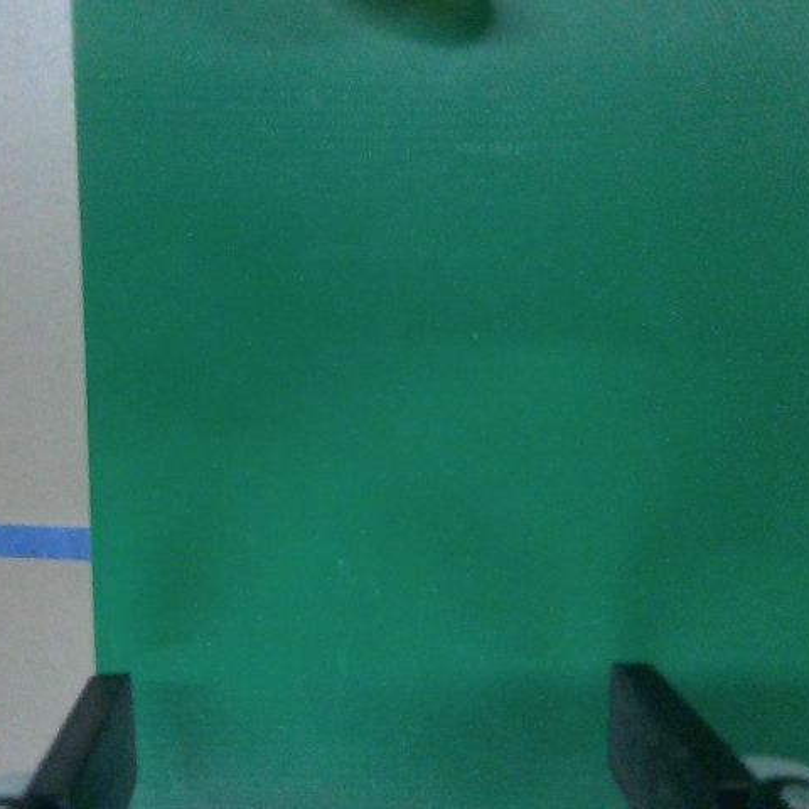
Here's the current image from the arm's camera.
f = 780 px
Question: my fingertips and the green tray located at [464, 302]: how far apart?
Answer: 0.080 m

